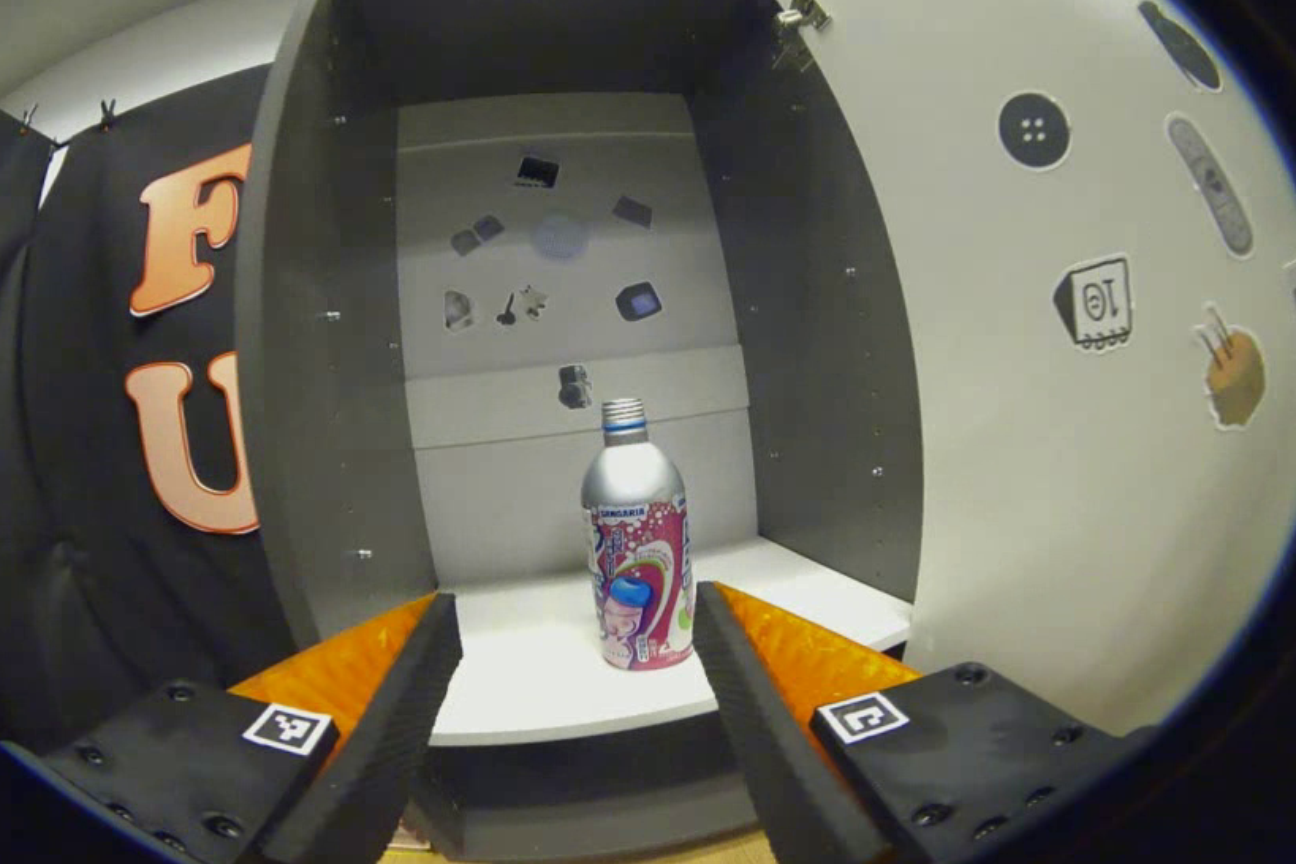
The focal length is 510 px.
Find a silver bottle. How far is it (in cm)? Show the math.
Location: (640, 549)
Edge pixels: (590, 541), (688, 528)
Span in pixels = √((688 − 590)² + (541 − 528)²) = 99 px
Actual span ≈ 5.8 cm
Distance from the camera = focal length × actual span / span in pixels = 510 × 5.8 / 99 = 29.9 cm
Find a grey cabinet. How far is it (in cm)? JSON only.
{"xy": [317, 312], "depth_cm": 27.1}
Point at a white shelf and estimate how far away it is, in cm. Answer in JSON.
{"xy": [537, 678], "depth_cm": 28.6}
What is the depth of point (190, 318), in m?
0.63
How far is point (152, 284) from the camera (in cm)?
61.6
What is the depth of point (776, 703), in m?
0.08
